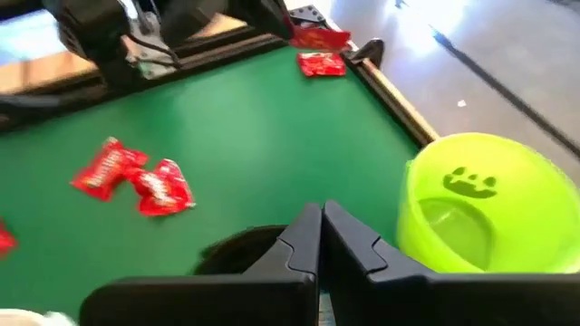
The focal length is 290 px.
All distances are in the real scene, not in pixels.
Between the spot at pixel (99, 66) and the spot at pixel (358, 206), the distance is 43.4 centimetres.
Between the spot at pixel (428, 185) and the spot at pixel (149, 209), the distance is 34.5 centimetres.
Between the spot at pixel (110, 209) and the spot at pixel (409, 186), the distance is 36.6 centimetres.
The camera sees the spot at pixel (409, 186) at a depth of 26.8 centimetres.
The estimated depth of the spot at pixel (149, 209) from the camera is 36.4 centimetres.
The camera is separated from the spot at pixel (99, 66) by 44.1 centimetres.
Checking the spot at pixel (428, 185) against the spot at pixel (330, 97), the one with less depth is the spot at pixel (428, 185).
